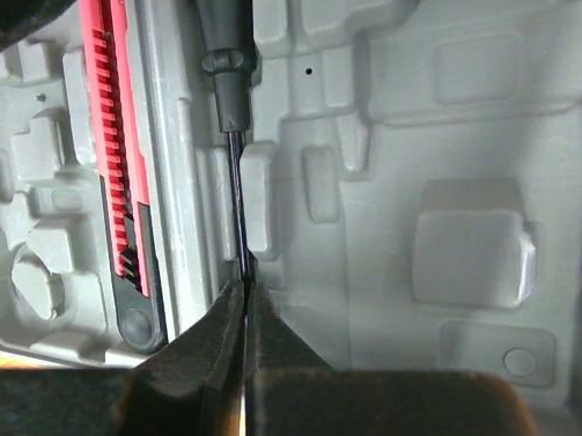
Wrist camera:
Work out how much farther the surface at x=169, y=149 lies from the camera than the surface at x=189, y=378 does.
About 6.3cm
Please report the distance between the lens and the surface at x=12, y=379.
About 3.2cm
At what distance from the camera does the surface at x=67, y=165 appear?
About 16.9cm
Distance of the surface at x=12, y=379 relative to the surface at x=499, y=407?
About 3.6cm
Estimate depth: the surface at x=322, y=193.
About 13.5cm
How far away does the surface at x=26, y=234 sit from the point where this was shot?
About 18.7cm
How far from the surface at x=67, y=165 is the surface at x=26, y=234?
About 4.3cm
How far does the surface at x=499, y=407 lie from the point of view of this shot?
About 3.3cm
